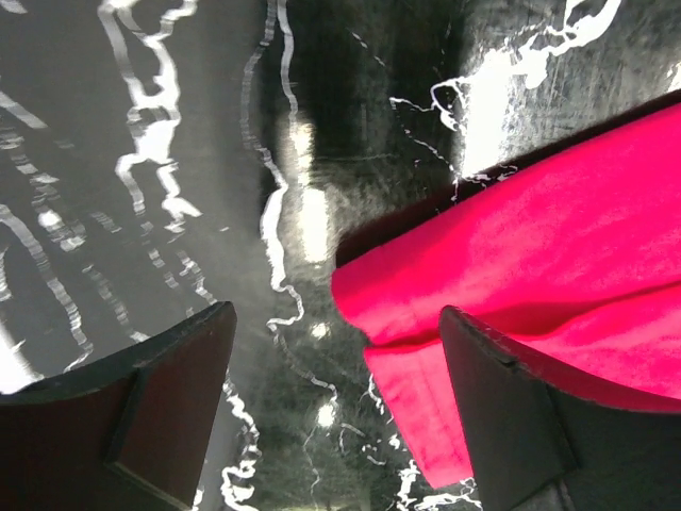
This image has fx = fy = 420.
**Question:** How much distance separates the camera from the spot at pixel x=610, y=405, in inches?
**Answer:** Roughly 2.5 in.

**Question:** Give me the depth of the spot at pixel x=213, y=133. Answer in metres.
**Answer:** It's roughly 0.145 m from the lens.

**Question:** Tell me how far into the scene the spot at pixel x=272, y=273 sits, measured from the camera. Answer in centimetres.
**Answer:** 17.8 cm from the camera.

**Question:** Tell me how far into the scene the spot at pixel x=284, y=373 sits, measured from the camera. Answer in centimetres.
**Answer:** The spot at pixel x=284, y=373 sits about 21.5 cm away.

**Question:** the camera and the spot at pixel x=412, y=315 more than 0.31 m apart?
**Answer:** no

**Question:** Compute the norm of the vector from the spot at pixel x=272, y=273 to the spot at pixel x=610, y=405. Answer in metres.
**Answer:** Close to 0.137 m.

